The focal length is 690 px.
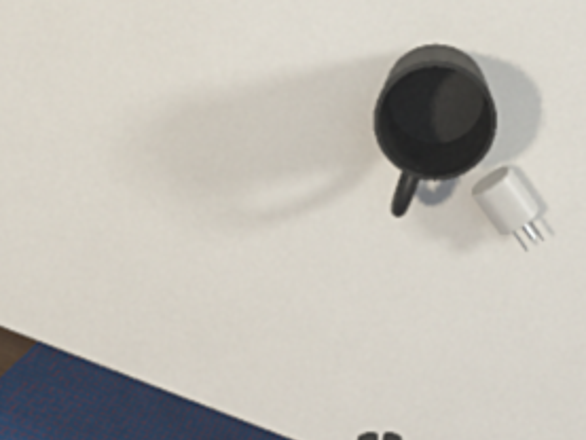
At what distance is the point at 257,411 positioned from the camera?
1.800 feet

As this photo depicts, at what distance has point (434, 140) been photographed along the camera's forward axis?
1.449ft

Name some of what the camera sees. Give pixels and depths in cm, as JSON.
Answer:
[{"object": "mug", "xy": [432, 119], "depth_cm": 43.7}, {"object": "charger", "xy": [506, 204], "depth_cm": 42.3}]

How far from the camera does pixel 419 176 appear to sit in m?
0.38

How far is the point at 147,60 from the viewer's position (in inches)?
18.35

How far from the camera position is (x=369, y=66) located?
43.7 centimetres
